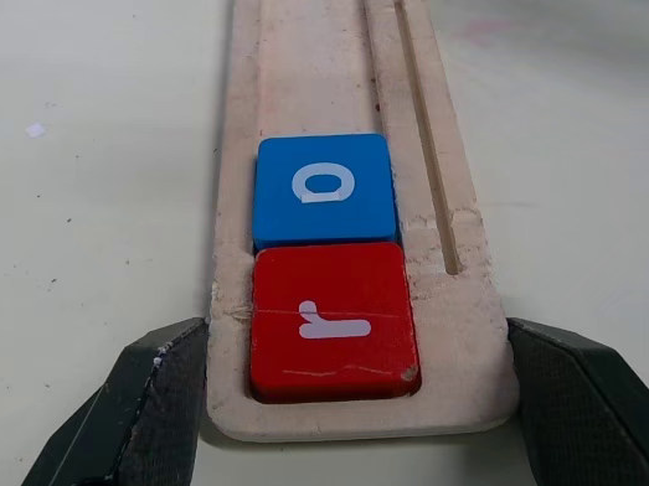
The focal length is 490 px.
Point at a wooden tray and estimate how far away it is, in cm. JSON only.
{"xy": [318, 67], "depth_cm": 14.2}
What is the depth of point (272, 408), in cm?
9.0
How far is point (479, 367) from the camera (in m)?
0.09
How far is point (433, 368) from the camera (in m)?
0.09
